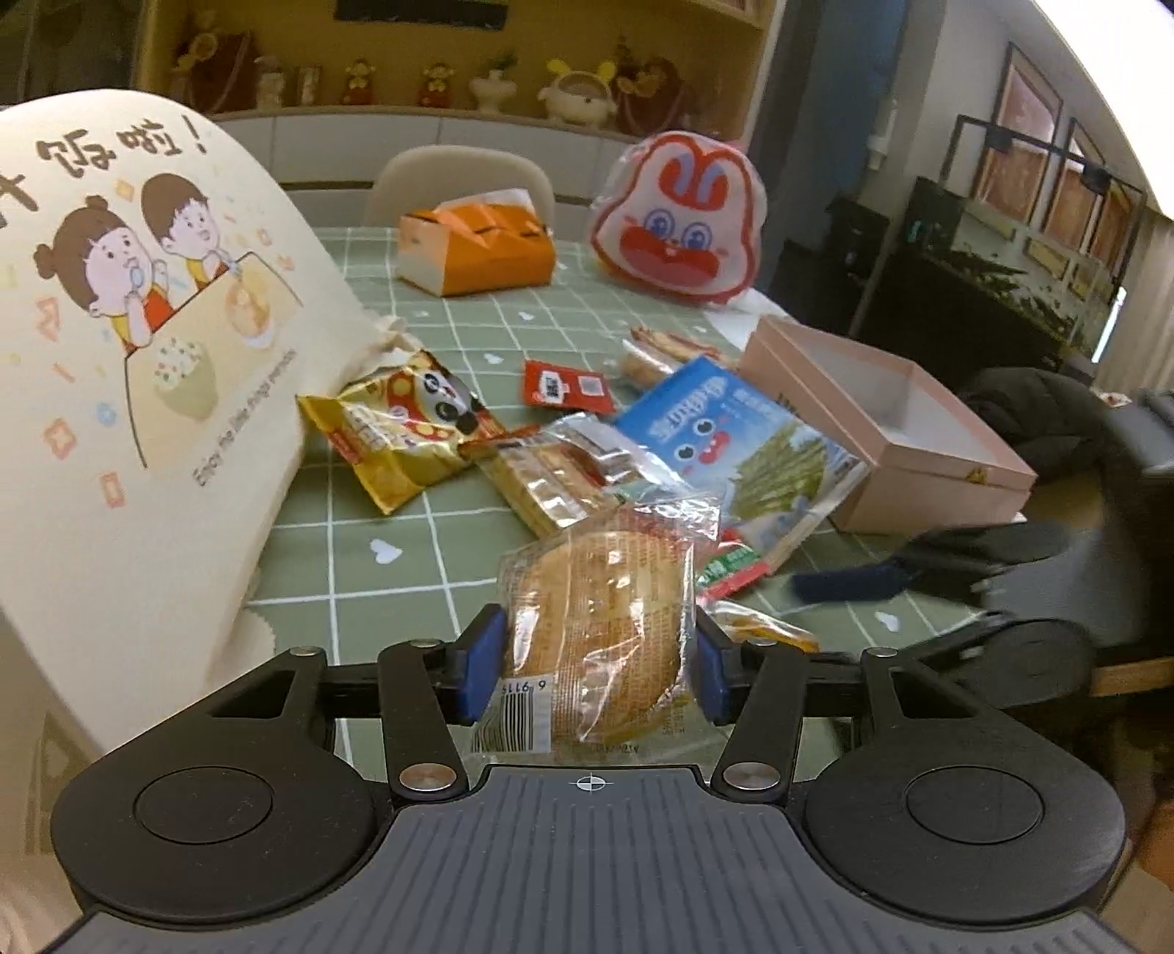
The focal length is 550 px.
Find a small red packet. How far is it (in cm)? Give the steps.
Location: (548, 385)
Edge pixels: (523, 381), (609, 392)
Apparent size = √((609 - 523)² + (392 - 381)²) = 87 px
True size ≈ 6.1 cm
Depth = focal length × true size / apparent size = 550 × 6.1 / 87 = 38.6 cm
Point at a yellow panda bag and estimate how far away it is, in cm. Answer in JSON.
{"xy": [401, 422], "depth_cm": 27.5}
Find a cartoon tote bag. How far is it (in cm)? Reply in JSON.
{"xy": [679, 216], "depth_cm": 58.3}
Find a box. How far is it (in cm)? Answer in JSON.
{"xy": [943, 468], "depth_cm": 30.5}
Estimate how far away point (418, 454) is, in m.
0.269
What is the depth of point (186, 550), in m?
0.155
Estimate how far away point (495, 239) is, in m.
0.500
